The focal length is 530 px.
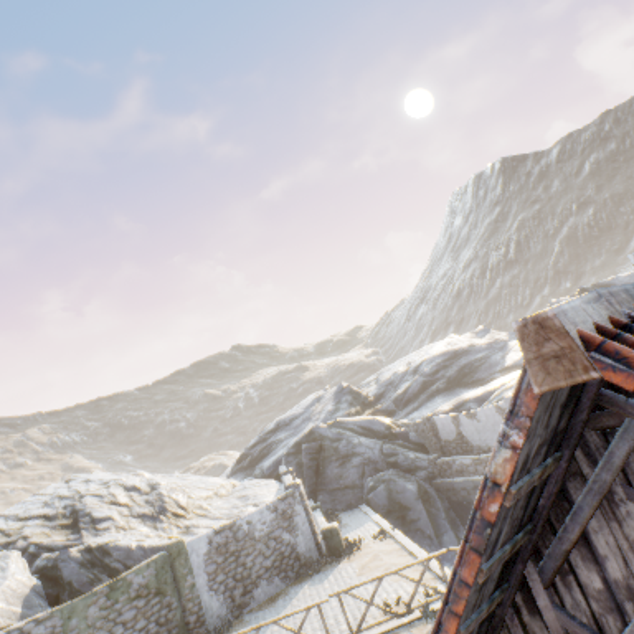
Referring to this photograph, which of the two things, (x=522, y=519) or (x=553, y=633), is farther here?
(x=553, y=633)

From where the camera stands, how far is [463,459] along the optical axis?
2953cm

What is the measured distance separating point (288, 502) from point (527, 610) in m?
20.6

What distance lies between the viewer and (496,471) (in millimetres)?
2795

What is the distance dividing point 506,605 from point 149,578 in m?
18.0

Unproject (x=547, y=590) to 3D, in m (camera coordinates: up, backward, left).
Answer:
(-1.55, -3.48, -1.30)

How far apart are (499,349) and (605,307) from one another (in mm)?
42982

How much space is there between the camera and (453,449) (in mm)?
31225

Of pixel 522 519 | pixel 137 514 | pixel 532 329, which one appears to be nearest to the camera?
pixel 532 329

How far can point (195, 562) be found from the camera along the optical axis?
65.5 feet

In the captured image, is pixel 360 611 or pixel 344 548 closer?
pixel 360 611

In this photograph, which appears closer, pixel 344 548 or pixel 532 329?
pixel 532 329

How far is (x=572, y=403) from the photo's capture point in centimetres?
302

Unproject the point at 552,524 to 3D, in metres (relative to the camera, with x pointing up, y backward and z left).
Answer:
(-1.16, -3.39, -1.32)

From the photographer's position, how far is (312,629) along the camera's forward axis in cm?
1715

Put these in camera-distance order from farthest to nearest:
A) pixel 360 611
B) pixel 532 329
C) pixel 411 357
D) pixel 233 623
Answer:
1. pixel 411 357
2. pixel 233 623
3. pixel 360 611
4. pixel 532 329

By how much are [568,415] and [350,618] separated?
53.2 ft

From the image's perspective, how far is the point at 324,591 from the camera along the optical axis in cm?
1999

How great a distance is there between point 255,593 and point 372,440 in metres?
14.0

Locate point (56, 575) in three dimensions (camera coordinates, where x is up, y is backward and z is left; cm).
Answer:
(-962, -2047, 991)

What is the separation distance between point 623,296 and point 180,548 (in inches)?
775

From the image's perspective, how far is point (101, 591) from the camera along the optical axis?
17720 millimetres

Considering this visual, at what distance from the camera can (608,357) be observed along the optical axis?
2.34 m
